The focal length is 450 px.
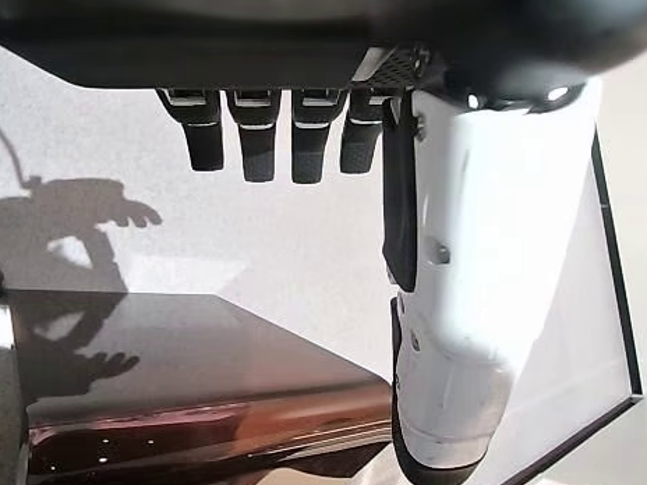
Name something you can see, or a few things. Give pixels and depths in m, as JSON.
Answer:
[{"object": "pale grey floor", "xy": [39, 119], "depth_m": 0.537}, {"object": "glossy dark-brown panel", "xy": [179, 389], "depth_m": 0.284}]

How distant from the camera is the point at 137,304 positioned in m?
0.525

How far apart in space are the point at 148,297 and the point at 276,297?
8.75 inches

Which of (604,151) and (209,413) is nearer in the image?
(209,413)

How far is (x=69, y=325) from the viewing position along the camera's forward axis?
1.288ft

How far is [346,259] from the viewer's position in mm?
838

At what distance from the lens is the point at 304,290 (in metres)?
0.774

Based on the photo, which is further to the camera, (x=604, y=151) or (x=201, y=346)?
(x=604, y=151)

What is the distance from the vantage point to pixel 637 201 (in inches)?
55.70

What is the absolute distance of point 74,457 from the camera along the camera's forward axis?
0.215 metres

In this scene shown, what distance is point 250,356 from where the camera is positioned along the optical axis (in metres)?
0.379

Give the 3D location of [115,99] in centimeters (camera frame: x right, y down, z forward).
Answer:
(-29.2, -19.9, 59.7)

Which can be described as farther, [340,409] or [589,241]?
[589,241]

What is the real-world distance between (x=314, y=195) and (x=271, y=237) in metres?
0.122

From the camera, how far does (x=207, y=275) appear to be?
0.663 meters

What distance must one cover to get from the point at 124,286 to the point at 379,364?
1.615 ft

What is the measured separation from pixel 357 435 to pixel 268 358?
0.092m

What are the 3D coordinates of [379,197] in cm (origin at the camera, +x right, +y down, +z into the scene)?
(11.0, -9.0, 90.5)
